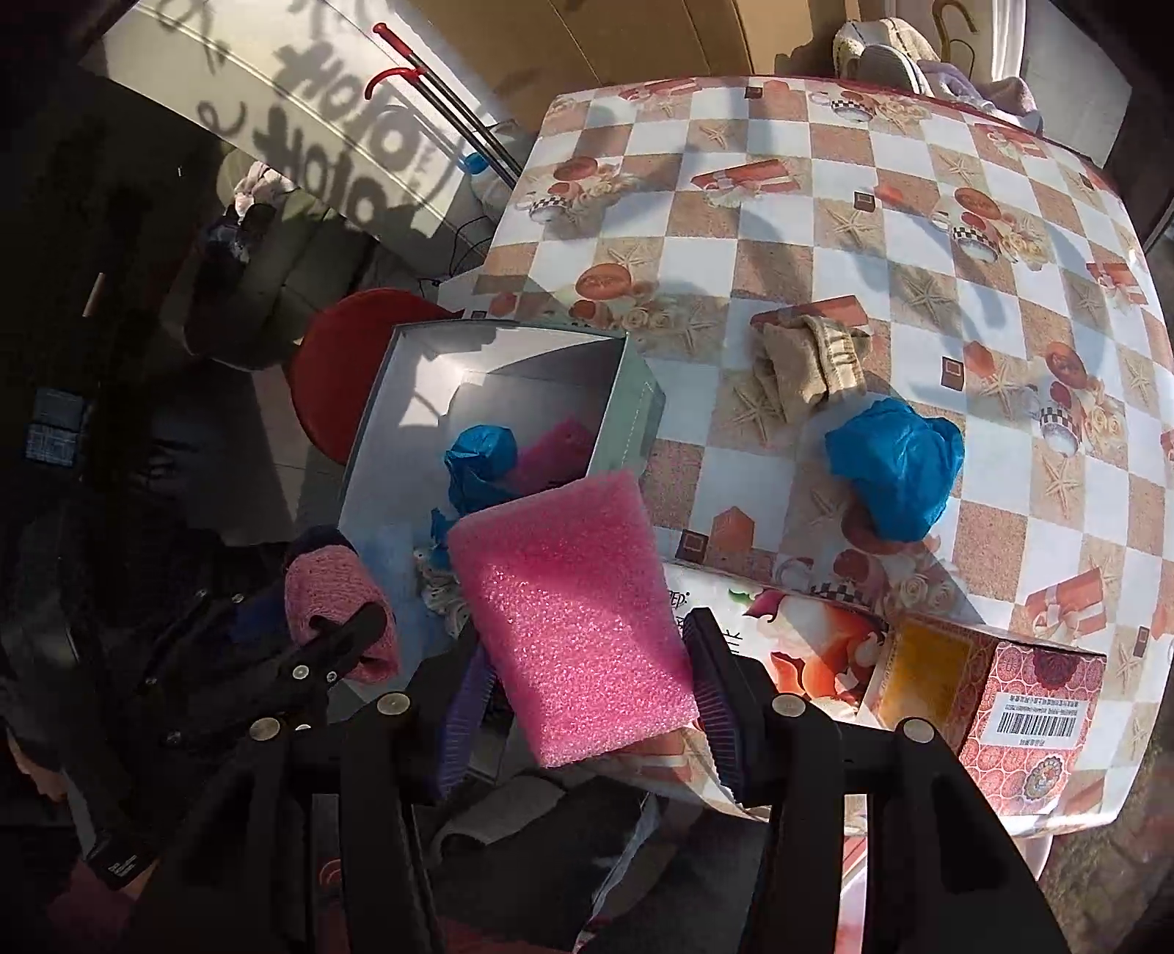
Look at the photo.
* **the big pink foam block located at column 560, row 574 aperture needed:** 0.045 m
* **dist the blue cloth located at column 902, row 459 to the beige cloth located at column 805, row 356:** 0.092 m
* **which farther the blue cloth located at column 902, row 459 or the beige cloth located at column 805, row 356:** the beige cloth
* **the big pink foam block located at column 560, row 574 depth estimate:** 0.100 m
